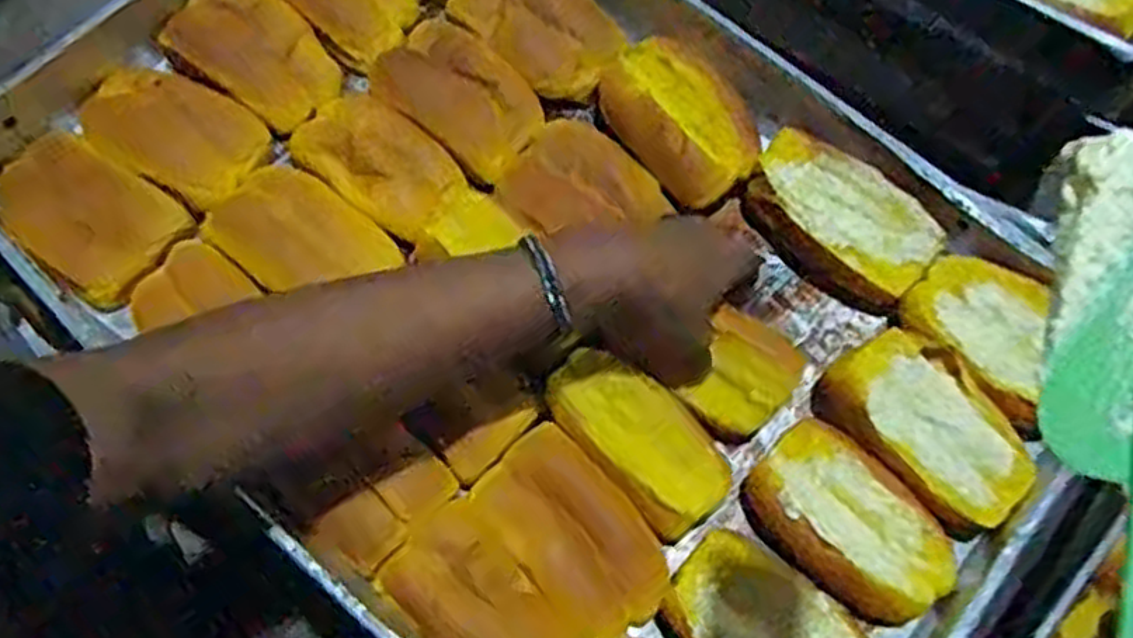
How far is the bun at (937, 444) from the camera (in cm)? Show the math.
Edge pixels: (842, 354), (1018, 508)
Real size ≈ 13.4 cm
Size in the image = √((1018 - 842)² + (508 - 354)²) = 234 px
Focal length ≈ 940 px
Depth = focal length · real size / size in the image = 940 · 13.4 / 234 = 53.8 cm
